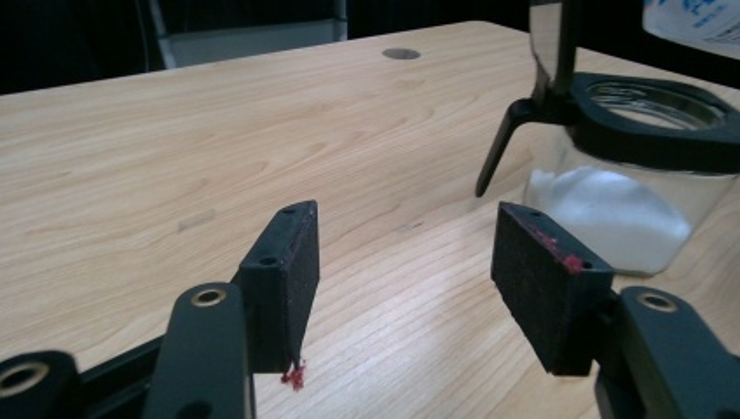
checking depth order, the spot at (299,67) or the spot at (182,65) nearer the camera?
spot at (299,67)
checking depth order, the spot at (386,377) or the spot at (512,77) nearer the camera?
spot at (386,377)
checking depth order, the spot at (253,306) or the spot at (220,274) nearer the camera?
spot at (253,306)
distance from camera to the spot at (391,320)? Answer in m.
0.174
